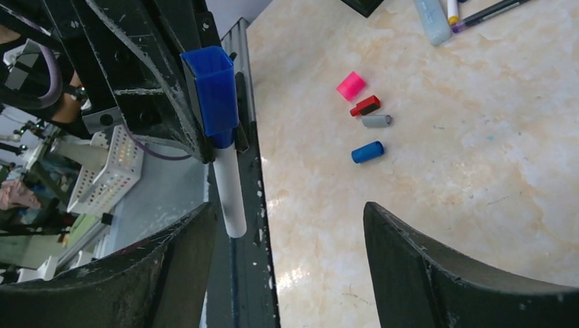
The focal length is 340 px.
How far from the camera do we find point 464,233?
9.98 inches

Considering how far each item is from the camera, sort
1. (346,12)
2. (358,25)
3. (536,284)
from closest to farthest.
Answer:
(536,284) < (358,25) < (346,12)

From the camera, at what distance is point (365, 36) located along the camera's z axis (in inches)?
17.20

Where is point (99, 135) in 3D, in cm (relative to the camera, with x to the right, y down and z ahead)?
(-56.8, -8.6, 101.5)

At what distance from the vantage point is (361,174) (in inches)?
13.73

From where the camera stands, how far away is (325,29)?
511 mm

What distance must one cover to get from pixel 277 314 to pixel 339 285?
8.4cm

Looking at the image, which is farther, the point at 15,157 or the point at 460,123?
the point at 15,157

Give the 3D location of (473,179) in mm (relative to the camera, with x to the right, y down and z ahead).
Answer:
(148, 13, 264)

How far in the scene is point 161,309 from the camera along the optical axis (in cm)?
8.8

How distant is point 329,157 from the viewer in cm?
39.3

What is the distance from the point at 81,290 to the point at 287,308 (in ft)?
1.049

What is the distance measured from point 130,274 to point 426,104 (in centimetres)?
31.5

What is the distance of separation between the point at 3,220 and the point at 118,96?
462.0 centimetres

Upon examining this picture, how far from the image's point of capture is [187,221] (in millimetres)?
115

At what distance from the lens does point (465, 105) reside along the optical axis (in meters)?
0.295

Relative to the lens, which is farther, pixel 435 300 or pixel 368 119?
pixel 368 119

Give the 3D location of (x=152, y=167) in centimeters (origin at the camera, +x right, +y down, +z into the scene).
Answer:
(-31.7, 0.9, 78.4)

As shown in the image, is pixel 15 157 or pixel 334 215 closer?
pixel 334 215

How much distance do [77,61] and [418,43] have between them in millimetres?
329

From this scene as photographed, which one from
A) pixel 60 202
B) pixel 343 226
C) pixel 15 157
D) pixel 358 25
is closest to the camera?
pixel 343 226

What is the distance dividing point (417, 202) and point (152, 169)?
2.135ft

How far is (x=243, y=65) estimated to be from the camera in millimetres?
655
